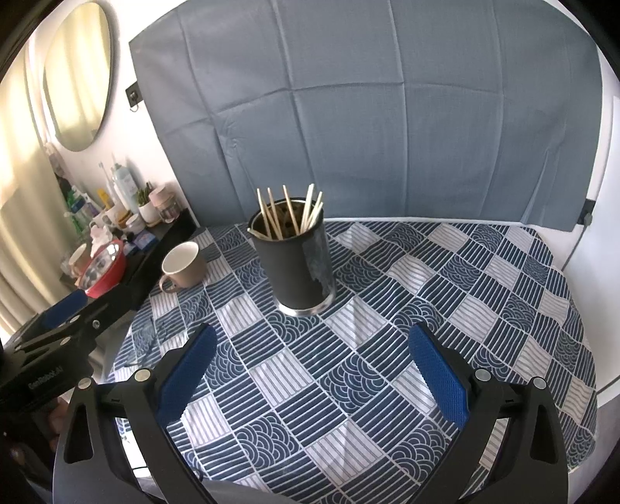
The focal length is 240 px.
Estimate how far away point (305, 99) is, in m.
0.38
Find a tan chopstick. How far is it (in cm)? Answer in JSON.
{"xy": [263, 212], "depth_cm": 35.7}
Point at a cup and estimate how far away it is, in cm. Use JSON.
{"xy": [177, 259], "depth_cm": 49.5}
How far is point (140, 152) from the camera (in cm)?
52.0
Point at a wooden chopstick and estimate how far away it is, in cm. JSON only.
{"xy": [289, 203], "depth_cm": 36.6}
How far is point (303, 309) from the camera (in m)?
0.40
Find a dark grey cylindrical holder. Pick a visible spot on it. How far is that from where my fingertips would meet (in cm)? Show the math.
Where the fingertips would meet: pixel (311, 324), depth ≈ 12.9 cm
Dark grey cylindrical holder: pixel (295, 264), depth ≈ 32.6 cm
Ahead = object depth - fingertip depth = 32.6 - 12.9 = 19.7 cm
Right of the fingertips ≈ -2.0 cm
Down from the fingertips ≈ -2.7 cm
Total distance = sqrt(ahead^2 + right^2 + down^2) = sqrt(19.7^2 + (-2.0)^2 + (-2.7)^2) = 20.0 cm
